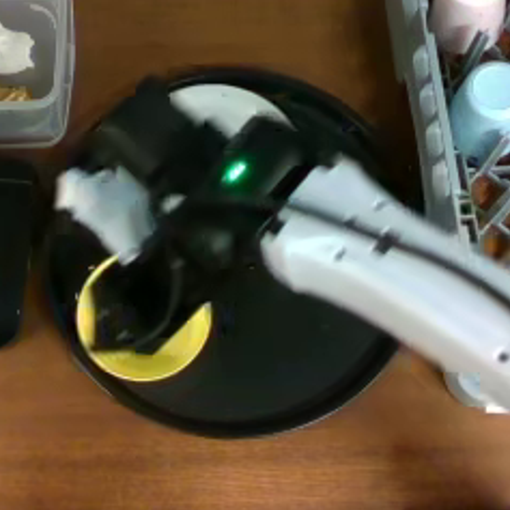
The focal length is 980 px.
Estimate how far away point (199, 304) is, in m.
0.68
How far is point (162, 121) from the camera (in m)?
0.60
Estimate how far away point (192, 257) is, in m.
0.63
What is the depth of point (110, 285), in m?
0.65
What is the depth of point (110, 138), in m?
0.62
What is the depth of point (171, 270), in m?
0.65
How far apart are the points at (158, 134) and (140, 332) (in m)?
0.14
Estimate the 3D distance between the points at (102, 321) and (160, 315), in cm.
7.3
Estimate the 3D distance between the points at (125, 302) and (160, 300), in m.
0.03
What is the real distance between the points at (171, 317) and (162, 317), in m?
0.007
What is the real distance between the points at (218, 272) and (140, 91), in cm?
13.2
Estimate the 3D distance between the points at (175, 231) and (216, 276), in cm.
4.1
